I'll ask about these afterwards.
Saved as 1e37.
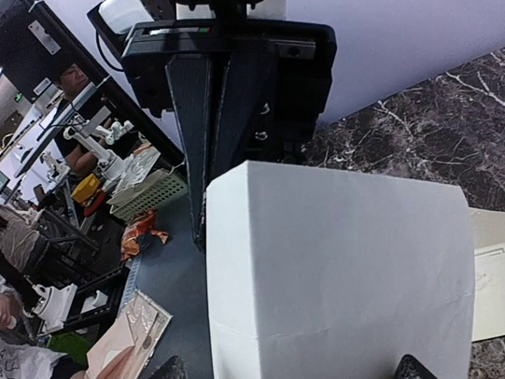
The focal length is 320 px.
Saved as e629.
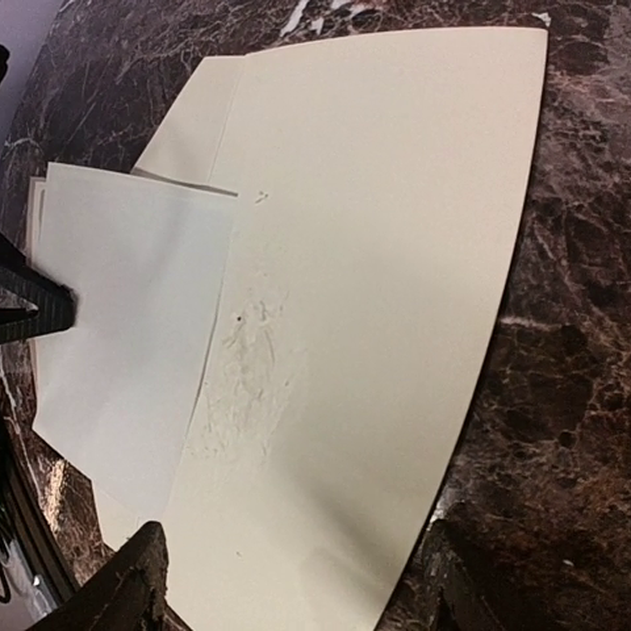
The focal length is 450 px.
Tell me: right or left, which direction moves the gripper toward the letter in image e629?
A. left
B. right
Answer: A.
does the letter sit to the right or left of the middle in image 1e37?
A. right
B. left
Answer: A.
